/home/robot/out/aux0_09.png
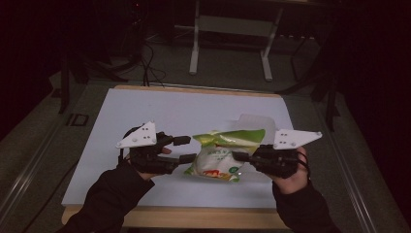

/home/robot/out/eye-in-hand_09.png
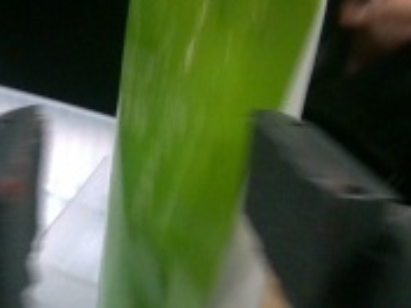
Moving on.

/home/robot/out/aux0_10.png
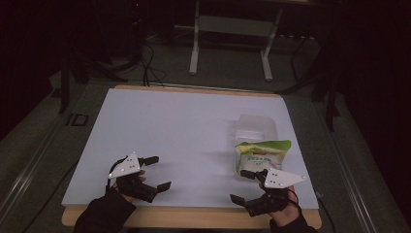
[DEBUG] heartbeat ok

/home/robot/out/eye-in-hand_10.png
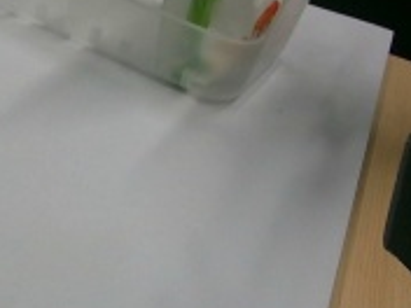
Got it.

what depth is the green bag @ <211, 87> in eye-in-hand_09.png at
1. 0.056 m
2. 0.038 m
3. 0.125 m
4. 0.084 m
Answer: 3
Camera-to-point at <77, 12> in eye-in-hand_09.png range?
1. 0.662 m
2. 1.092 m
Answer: 2
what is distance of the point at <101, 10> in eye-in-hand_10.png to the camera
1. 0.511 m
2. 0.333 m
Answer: 2
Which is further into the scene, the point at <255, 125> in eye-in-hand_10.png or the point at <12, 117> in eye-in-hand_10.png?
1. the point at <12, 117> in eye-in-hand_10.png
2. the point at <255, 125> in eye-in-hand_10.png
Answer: 2
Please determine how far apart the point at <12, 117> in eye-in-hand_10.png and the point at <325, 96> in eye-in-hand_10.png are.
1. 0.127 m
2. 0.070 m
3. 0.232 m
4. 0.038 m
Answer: 3
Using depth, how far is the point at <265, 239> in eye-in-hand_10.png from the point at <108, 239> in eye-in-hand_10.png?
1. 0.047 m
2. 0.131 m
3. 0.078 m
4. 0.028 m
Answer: 3
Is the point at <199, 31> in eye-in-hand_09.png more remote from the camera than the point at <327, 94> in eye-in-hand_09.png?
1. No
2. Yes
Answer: 1
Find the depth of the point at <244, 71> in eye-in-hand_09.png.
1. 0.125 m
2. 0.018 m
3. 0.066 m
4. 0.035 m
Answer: 1
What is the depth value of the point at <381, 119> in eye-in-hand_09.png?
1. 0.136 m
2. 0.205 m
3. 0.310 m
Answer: 3
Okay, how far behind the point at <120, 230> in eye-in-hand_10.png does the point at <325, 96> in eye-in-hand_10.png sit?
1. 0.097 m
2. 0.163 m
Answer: 2
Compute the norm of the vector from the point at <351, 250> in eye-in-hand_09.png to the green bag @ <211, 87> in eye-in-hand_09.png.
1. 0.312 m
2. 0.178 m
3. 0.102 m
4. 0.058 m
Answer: 4
